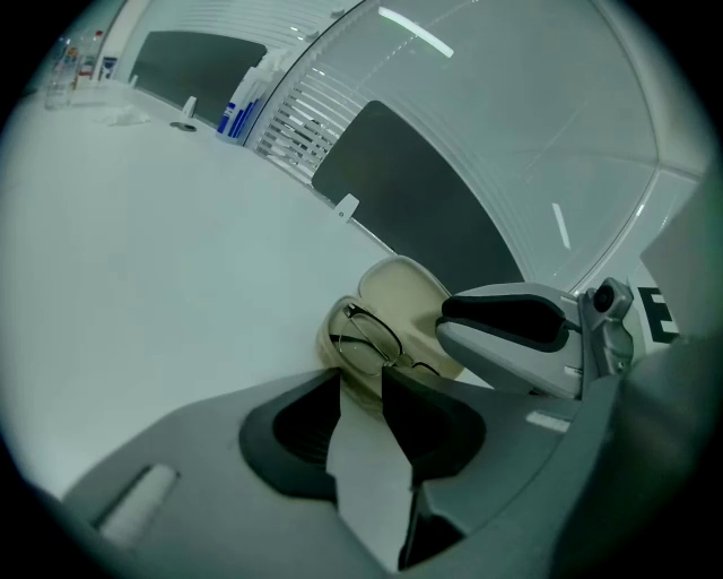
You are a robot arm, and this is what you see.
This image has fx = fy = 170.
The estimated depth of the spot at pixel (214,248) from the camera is 5 in.
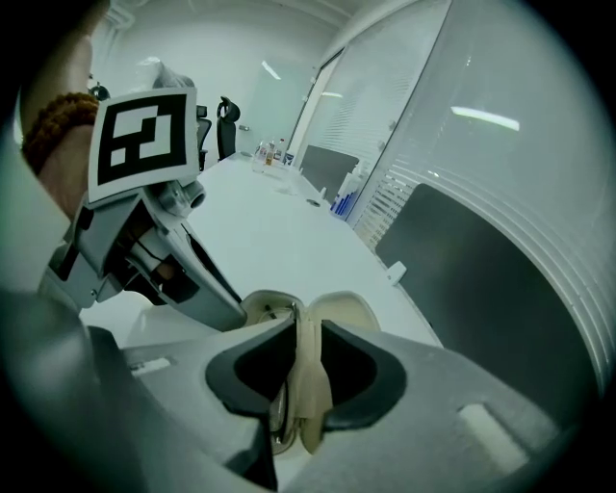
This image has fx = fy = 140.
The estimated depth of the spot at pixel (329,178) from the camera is 29 in.
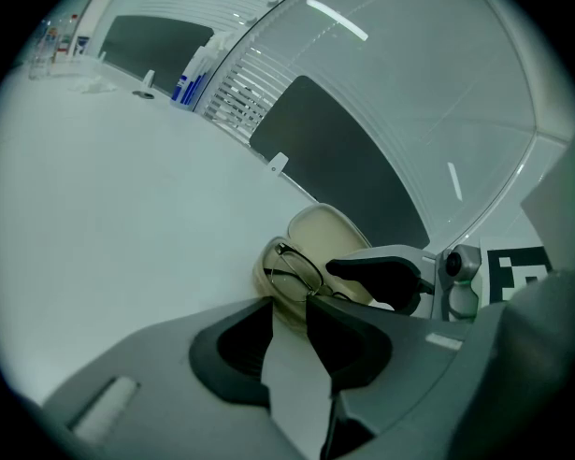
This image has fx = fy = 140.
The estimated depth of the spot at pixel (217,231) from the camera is 6 in.
